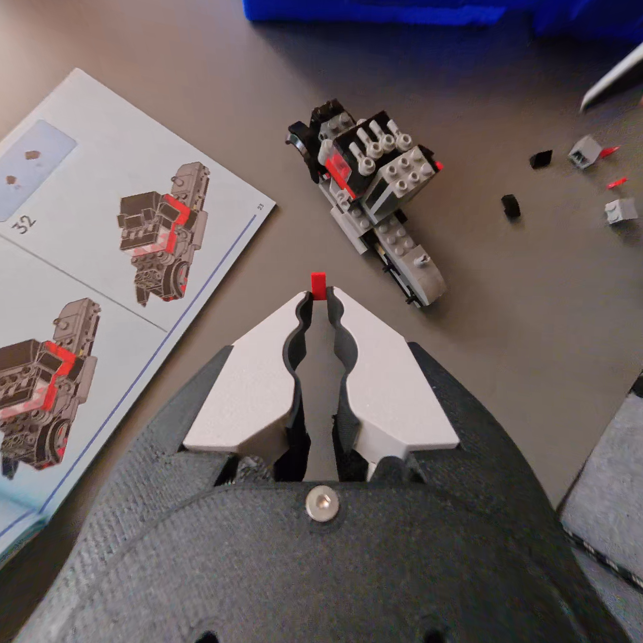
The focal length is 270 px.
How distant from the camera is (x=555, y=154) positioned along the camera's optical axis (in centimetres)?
20.9

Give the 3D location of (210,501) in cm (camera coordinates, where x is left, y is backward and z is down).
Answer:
(2.1, -5.1, 3.4)

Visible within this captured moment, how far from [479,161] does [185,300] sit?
0.220 m

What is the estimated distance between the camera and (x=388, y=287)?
0.566ft

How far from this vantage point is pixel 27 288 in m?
0.133

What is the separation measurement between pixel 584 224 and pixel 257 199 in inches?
9.67

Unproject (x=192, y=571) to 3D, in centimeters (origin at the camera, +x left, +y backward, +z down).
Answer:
(2.0, -4.2, 3.9)

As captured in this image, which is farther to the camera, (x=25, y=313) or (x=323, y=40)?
(x=323, y=40)

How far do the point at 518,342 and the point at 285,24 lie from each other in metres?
0.262

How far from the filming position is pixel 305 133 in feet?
0.482

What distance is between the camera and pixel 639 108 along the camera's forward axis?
232mm

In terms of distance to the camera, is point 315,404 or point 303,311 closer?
point 303,311

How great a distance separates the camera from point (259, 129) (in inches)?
6.49

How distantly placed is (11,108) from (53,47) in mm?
42

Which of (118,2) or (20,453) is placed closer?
(20,453)

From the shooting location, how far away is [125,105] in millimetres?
150

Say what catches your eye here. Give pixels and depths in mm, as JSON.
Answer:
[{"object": "studded grey-and-black lego model", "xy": [368, 195], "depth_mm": 142}, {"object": "open instruction booklet", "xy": [104, 243], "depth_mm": 141}, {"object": "smooth brown bench", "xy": [487, 313], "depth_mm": 185}, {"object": "flat red plate", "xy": [318, 285], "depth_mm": 148}]

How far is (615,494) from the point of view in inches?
6.72
